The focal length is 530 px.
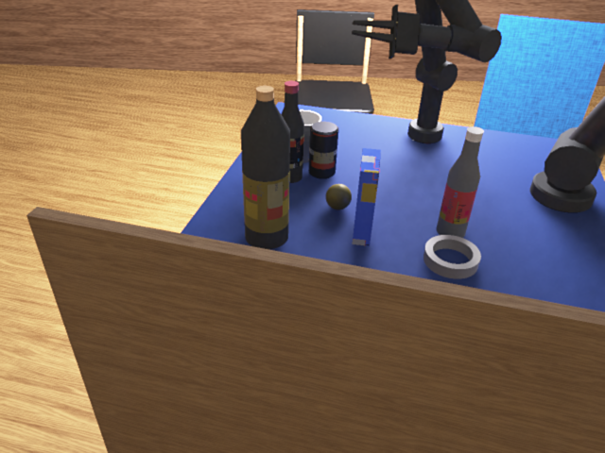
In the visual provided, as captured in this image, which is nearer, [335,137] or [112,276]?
[112,276]

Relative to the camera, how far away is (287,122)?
115.1cm

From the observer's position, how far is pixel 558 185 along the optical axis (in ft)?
3.787

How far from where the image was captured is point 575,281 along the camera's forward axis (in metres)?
0.983

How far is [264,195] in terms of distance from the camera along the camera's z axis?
0.959 meters

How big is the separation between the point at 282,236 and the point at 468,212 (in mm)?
371

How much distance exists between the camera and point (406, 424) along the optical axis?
68.8 cm

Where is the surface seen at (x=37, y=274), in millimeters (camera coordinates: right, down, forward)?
(-1176, 212, 2336)

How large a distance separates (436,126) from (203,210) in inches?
26.94

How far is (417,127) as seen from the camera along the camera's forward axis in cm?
141.8

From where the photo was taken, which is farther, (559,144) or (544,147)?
(544,147)

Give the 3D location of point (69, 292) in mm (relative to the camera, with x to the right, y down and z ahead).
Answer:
(-313, 88, 707)

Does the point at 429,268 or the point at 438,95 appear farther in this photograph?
the point at 438,95

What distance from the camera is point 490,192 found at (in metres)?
1.227

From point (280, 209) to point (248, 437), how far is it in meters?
0.403

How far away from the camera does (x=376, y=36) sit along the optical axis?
112.5 centimetres

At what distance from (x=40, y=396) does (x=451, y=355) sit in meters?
1.698
